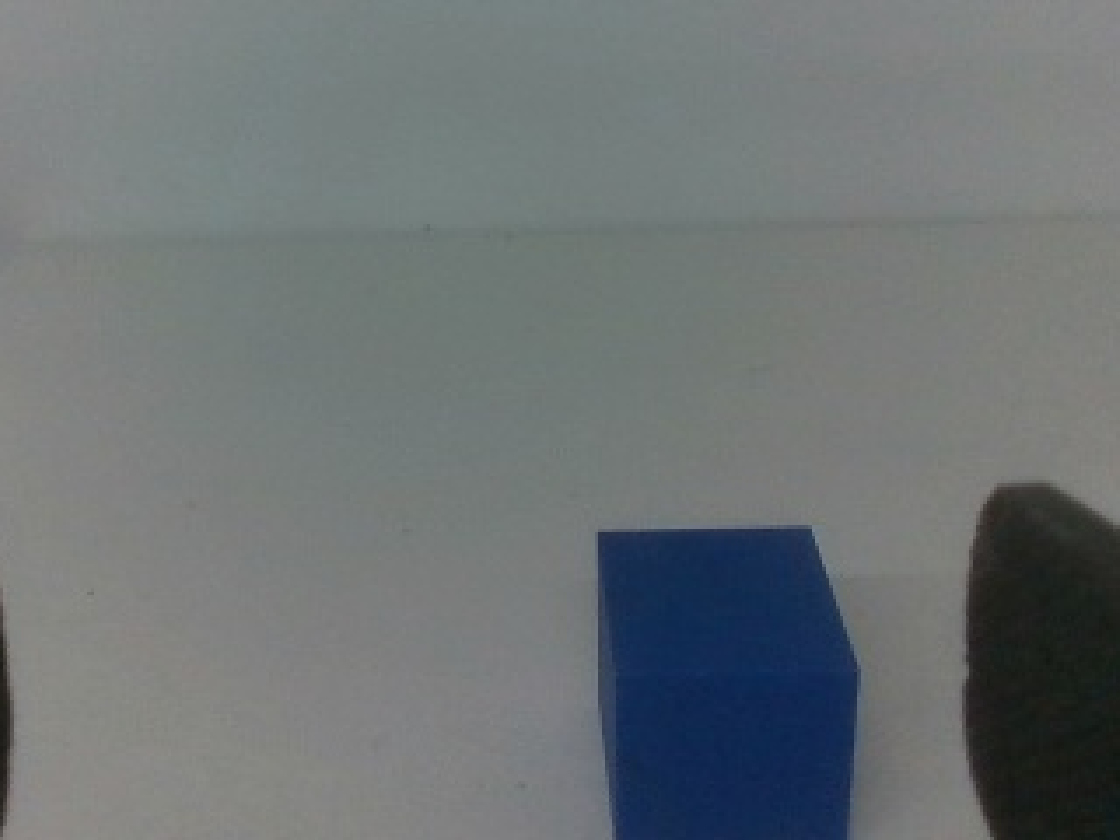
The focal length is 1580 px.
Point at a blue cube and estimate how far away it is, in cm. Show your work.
Position in the image: (722, 673)
Opposite edges: (603, 684), (859, 684)
Apparent span = 859 - 603 = 256 px
Real span ≈ 5.0 cm
Depth = focal length · real span / apparent span = 1580 · 5.0 / 256 = 30.9 cm
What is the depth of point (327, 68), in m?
0.622
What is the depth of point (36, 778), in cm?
37.8
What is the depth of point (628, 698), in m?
0.320
